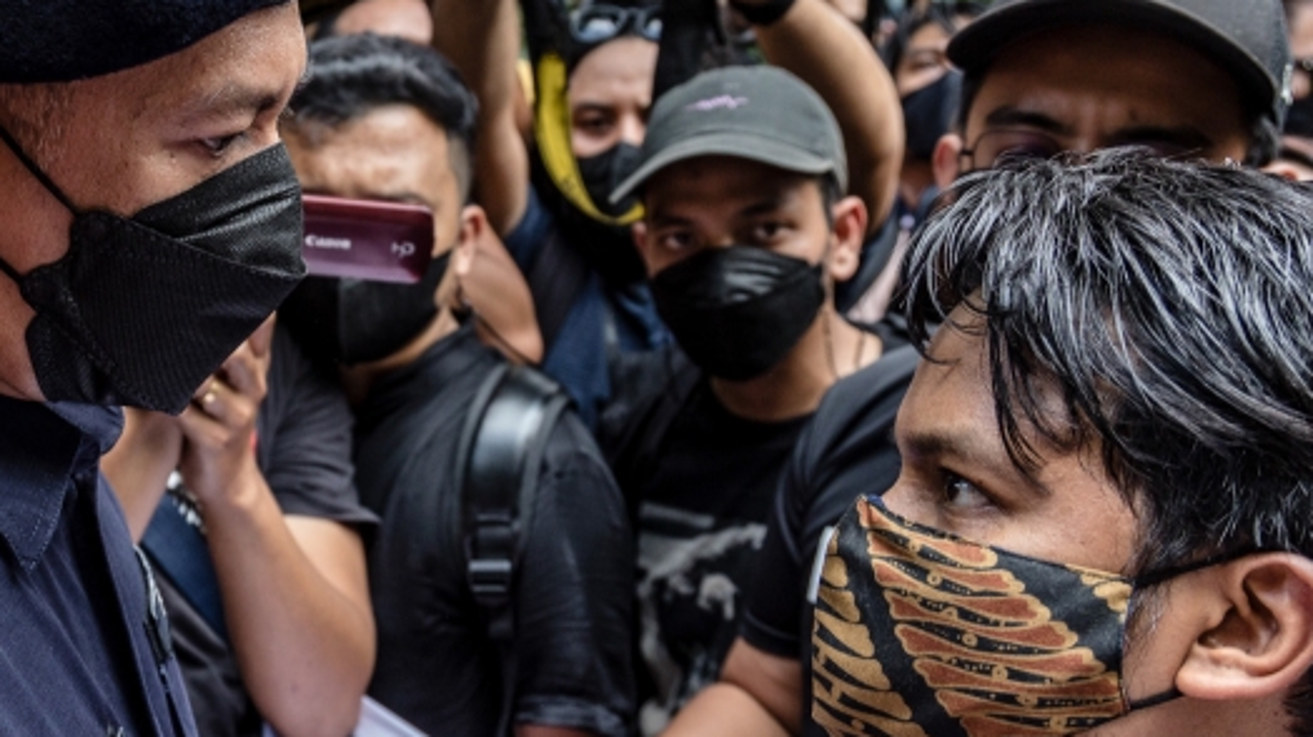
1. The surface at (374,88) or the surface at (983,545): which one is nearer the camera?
the surface at (983,545)
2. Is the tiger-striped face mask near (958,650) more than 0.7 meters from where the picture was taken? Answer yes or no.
yes
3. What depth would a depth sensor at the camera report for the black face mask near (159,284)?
1.046 meters
